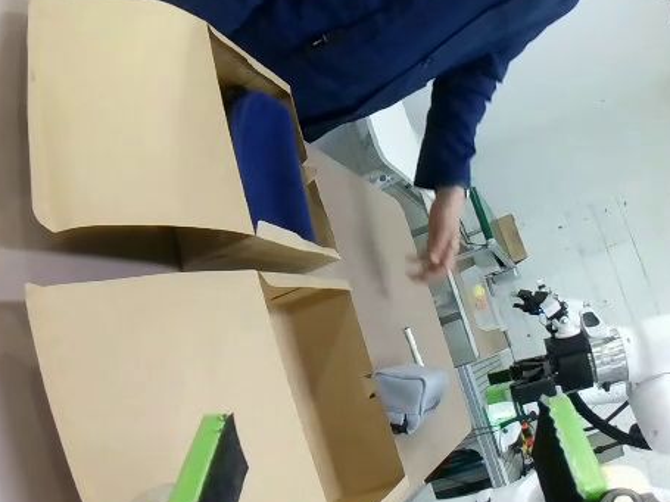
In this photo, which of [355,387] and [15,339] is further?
[355,387]

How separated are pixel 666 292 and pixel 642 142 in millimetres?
1086

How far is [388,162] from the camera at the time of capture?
142.5 cm

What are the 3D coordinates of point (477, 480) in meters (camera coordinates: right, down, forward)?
(0.610, 1.000, 2.118)

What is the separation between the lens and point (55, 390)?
266 millimetres

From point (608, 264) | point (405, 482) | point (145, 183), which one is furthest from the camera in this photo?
point (608, 264)

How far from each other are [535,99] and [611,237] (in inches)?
41.95

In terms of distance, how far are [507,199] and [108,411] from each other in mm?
3589

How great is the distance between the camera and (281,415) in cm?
39.2

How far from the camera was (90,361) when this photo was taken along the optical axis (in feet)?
0.957

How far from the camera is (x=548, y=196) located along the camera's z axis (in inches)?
137.08

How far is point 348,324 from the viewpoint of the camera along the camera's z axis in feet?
1.933

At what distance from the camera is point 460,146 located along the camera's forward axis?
2.966 ft

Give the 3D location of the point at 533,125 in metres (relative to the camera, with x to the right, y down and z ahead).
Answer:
(1.376, -0.888, 3.492)

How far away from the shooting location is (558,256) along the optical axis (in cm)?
338.3

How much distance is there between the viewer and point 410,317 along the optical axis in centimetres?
103.6

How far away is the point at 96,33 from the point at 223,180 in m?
0.168

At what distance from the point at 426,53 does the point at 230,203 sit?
0.458 metres

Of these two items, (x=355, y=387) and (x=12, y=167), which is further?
(x=355, y=387)

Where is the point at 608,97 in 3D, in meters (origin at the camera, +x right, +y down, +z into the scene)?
(1.912, -1.107, 3.329)

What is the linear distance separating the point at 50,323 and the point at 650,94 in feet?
13.460

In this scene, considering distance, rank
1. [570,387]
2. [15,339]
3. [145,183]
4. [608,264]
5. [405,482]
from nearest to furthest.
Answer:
[15,339], [145,183], [405,482], [570,387], [608,264]

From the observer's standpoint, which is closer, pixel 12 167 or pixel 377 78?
pixel 12 167
